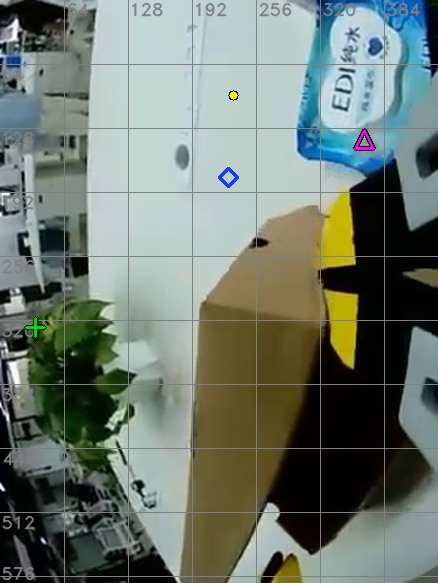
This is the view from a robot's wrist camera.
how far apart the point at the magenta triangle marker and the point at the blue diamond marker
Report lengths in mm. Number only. 224
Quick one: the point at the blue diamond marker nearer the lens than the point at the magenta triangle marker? No
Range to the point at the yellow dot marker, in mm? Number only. 364
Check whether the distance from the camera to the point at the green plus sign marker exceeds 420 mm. Yes
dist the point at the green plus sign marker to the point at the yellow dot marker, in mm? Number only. 572
